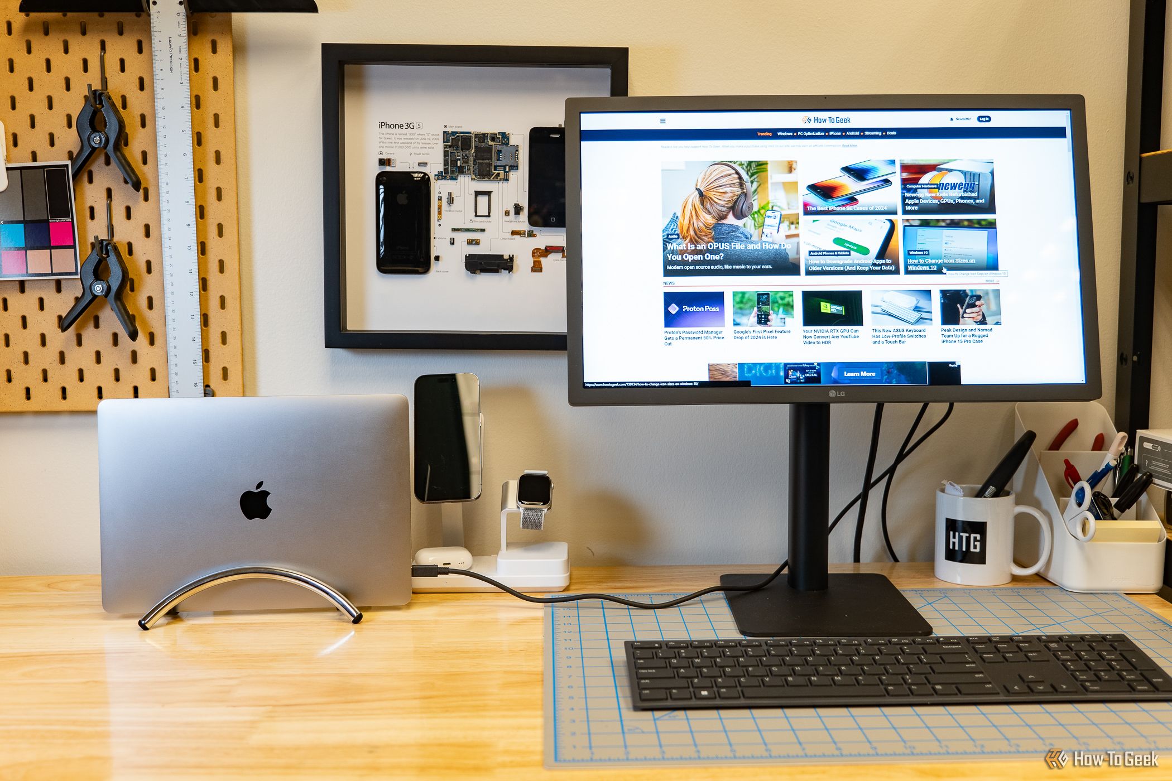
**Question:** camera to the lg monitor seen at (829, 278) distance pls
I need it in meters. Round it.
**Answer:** Its depth is about 1.03 m.

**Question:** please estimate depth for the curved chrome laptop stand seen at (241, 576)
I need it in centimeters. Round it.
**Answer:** Roughly 103 cm from the viewpoint.

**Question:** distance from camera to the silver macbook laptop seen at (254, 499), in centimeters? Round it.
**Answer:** I'd estimate 105 cm.

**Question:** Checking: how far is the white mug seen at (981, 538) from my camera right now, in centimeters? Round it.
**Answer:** 112 cm, roughly.

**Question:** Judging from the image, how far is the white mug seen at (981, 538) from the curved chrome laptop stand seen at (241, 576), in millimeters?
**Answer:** Just about 774 mm.

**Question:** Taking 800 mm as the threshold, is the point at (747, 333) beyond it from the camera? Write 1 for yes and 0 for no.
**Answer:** 1

